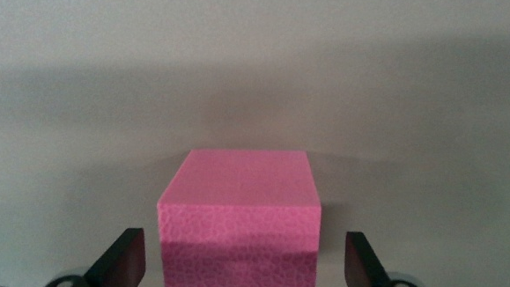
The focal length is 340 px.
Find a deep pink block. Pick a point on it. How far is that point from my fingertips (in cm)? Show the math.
Where the fingertips would meet: at (245, 248), depth ≈ 16.4 cm
Deep pink block: at (237, 202), depth ≈ 12.1 cm
Forward = object depth − fingertip depth = 12.1 − 16.4 = -4.3 cm
Right of the fingertips ≈ 0.0 cm
Down from the fingertips ≈ -3.3 cm
Total distance = √(forward² + right² + down²) = √((-4.3)² + 0.0² + (-3.3)²) = 5.4 cm
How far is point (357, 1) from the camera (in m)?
0.15
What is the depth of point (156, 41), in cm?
15.7
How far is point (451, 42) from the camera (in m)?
0.16
